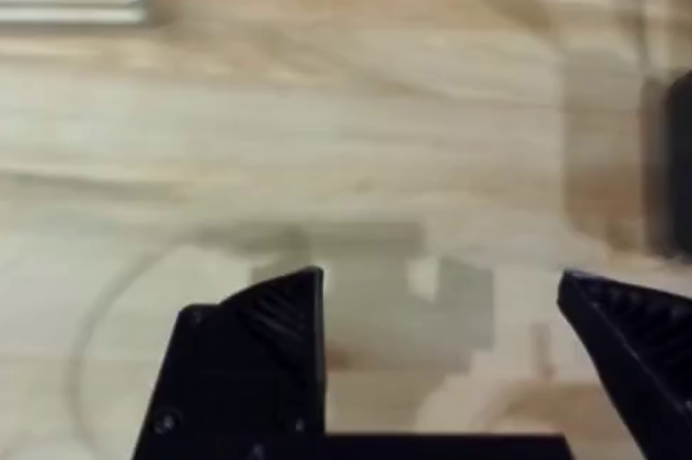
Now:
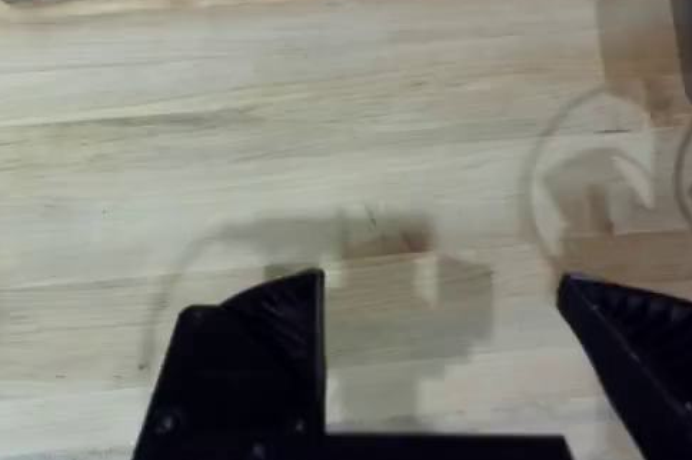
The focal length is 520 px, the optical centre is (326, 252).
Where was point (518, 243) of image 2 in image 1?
[444, 373]
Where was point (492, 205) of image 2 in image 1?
[422, 327]
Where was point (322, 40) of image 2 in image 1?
[263, 122]
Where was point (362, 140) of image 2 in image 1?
[291, 237]
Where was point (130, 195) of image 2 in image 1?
[19, 262]
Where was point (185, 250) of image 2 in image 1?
[70, 334]
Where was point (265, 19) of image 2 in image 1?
[204, 89]
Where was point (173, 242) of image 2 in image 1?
[59, 322]
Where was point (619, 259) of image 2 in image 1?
[551, 405]
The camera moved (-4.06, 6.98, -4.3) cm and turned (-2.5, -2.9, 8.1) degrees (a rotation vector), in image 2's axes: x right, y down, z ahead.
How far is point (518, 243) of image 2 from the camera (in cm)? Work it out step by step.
Match in image 1: (444, 373)
Lens distortion: small
Without the rotation = (444, 373) rotated by (2.5, 2.9, -8.1) degrees = (485, 331)
Parallax in y = 331 - 243 = 88 px
Pixels from centre = 331 - 252 = 79 px
Depth = (focal length * move down - pixels from centre * move ahead) / parallax = (520 * 6.98 - 79 * (-4.3)) / 88 = (3629.6 - (-339.7)) / 88 = 3969.3 / 88 = 45.1 cm
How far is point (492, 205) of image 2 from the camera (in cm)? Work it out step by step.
Match in image 1: (422, 327)
Lens distortion: small
Without the rotation = (422, 327) rotated by (2.5, 2.9, -8.1) degrees = (457, 289)
Parallax in y = 289 - 205 = 84 px
Pixels from centre = 289 - 252 = 37 px
Depth = (focal length * move down - pixels from centre * move ahead) / parallax = (520 * 6.98 - 37 * (-4.3)) / 84 = (3629.6 - (-159.1)) / 84 = 3788.7 / 84 = 45.1 cm
